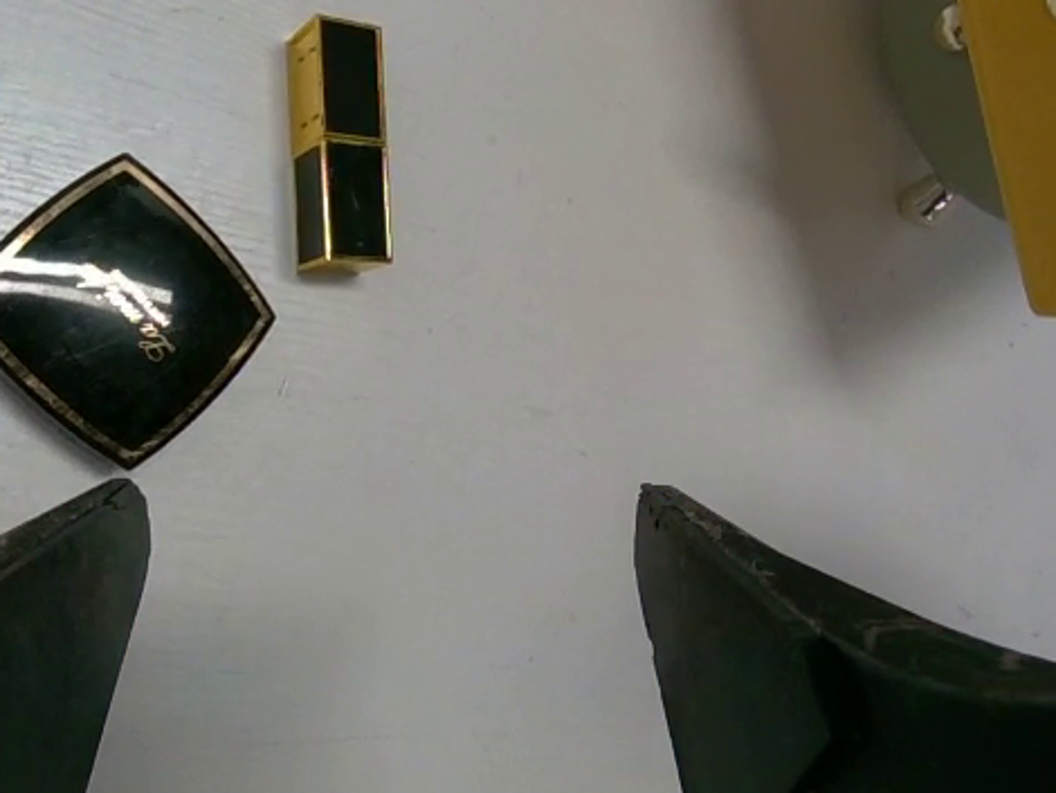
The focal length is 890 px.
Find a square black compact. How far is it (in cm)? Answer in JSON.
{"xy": [113, 306], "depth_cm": 23.0}
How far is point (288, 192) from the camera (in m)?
0.277
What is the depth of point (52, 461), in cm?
23.9
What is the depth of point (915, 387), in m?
0.460
